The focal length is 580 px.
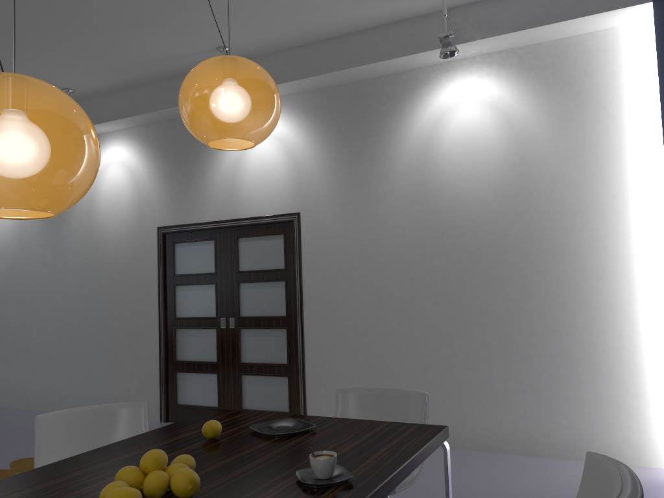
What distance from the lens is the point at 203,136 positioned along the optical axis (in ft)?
6.44

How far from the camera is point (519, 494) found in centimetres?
362

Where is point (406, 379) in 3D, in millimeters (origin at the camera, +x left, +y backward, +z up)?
(-634, -4867, -1106)

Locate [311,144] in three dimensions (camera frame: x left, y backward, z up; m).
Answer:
(0.19, -5.38, 0.97)

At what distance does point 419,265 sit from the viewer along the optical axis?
16.0 feet

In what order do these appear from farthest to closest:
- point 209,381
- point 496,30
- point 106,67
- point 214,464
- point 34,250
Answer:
point 34,250, point 209,381, point 106,67, point 496,30, point 214,464

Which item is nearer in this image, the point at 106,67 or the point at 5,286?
the point at 106,67

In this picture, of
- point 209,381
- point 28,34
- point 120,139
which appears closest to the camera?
point 28,34

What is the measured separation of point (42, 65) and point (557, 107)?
456 centimetres

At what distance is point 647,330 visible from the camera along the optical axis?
13.4 ft

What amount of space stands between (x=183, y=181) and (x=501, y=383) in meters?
3.72

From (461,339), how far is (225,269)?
8.05 ft

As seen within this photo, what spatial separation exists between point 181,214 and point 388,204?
7.59 ft

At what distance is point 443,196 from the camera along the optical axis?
4.80m

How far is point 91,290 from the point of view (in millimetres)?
6582

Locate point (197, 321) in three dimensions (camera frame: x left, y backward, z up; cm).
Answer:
(138, -591, -75)

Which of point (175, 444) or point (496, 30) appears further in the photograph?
point (496, 30)

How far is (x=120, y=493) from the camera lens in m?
1.42

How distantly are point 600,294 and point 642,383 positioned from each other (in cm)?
68

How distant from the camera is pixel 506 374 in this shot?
14.8ft

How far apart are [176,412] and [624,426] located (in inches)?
164

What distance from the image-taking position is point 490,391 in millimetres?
4559

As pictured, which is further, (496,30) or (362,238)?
(362,238)
